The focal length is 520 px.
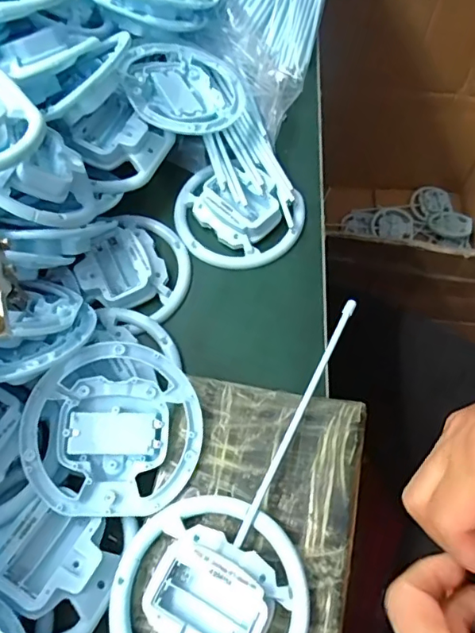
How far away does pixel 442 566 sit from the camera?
0.832 ft

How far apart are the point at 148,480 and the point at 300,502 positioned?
9.2cm

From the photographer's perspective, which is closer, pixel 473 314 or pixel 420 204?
pixel 473 314

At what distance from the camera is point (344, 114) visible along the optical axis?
3.911ft

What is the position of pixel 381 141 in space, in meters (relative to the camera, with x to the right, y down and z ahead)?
(0.349, -0.424, 1.244)

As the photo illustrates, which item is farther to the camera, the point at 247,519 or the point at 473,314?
the point at 473,314

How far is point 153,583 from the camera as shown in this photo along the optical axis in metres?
0.276

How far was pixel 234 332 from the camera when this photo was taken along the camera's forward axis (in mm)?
386

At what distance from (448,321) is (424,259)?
244 mm

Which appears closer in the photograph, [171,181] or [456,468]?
[456,468]

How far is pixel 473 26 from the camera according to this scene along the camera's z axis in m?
0.914

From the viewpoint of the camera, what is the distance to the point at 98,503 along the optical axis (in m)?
0.311

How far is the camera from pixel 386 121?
1.191 m

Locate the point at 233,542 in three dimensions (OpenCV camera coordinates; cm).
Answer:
(-0.2, 12.5, 29.5)

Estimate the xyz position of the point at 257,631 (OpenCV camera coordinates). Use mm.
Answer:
(10, 156, 266)

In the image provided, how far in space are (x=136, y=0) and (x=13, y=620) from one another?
1.480 feet

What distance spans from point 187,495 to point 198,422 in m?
0.043

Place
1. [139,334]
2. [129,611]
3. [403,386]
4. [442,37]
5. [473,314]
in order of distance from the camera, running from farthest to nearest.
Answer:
[442,37] → [473,314] → [403,386] → [139,334] → [129,611]

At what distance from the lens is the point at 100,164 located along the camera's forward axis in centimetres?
39.4

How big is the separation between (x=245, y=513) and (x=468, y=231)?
1.125m

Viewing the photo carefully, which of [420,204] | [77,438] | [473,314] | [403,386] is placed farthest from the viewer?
[420,204]

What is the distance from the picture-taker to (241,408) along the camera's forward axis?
1.112 ft

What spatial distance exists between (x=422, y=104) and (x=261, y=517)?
107.7cm
